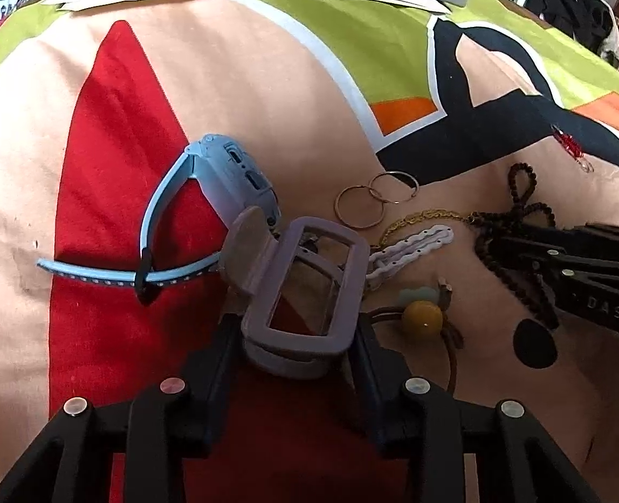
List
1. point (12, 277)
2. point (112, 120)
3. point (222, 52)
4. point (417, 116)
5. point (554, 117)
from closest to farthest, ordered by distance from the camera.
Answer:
point (12, 277) → point (112, 120) → point (222, 52) → point (417, 116) → point (554, 117)

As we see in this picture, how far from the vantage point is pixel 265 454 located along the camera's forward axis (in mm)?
93

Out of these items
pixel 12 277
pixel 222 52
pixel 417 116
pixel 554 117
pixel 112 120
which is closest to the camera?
pixel 12 277

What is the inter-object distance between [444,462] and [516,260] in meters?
0.152

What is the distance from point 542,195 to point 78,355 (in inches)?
12.66

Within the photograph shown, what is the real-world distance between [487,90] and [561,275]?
179mm

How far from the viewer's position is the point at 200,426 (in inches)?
2.57

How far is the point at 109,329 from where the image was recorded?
0.114m

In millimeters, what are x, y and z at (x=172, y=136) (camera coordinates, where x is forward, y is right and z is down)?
(160, -74, -62)

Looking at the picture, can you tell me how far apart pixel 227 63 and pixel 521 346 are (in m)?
0.220

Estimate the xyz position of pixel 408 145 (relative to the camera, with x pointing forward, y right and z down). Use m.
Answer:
(0.205, 0.066, -0.069)

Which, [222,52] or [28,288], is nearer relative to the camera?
[28,288]

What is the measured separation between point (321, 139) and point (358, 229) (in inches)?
2.29

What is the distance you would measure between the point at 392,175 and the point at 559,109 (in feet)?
0.874

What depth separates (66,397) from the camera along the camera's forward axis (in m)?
0.090

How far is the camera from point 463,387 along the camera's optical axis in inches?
4.64

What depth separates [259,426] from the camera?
101mm

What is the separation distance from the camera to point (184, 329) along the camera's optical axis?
12.5 centimetres

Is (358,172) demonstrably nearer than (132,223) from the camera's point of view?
No

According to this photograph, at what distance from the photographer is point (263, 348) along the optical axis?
99 millimetres

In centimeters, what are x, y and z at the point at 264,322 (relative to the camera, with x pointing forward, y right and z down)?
(10.3, -1.4, 2.3)

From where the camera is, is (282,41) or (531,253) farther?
(282,41)

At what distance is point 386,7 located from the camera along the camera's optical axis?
21.6 centimetres
